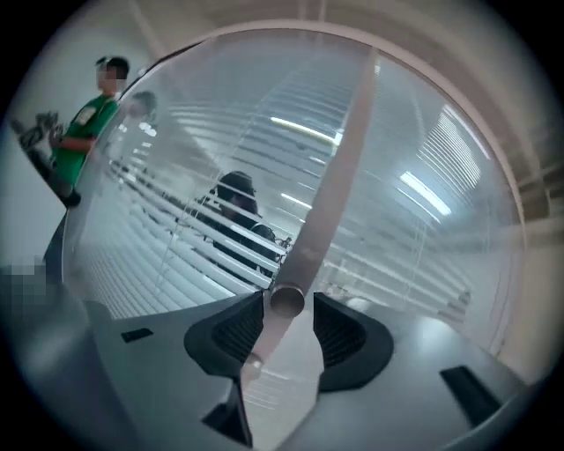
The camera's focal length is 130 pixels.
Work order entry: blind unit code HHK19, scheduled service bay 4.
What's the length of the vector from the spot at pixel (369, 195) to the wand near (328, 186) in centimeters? 5.0
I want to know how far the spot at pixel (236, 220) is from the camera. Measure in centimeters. 14.2
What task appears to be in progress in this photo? Gripping a blind's tilt wand
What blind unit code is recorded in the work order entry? HHK19
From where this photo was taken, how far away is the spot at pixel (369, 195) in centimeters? 13.0
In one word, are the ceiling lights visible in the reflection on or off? On
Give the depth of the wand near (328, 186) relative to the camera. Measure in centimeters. 12.7
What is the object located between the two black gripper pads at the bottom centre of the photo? It is a long, pale rod that resembles the tilt wand of a window blind.
